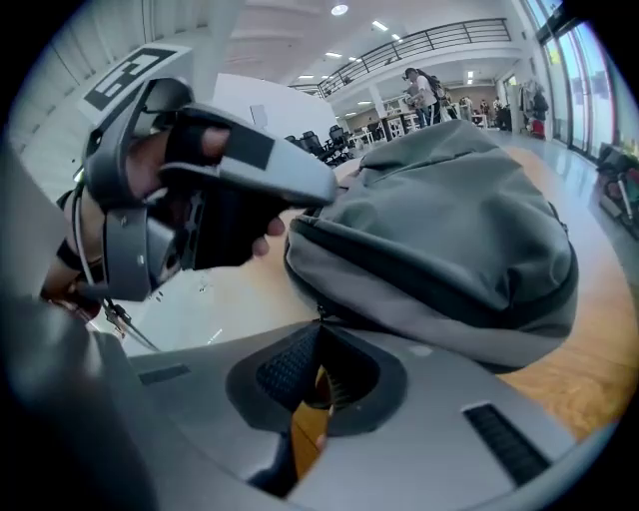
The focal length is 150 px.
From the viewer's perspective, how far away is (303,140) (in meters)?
3.17

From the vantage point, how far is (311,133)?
11.411ft

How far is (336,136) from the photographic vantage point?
438.0 cm
